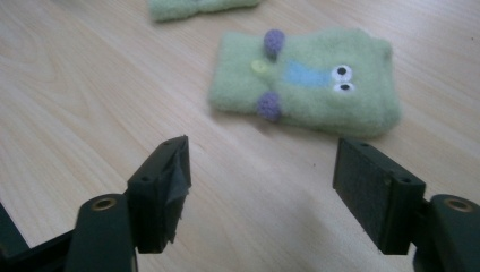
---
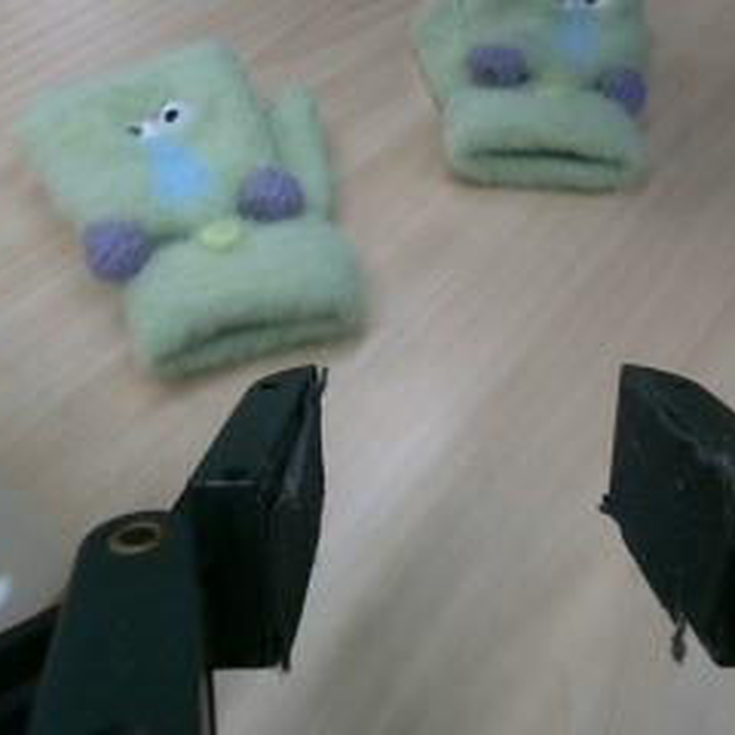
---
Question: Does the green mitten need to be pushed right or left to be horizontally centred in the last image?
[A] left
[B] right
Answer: B

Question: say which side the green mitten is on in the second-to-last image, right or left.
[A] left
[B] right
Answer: B

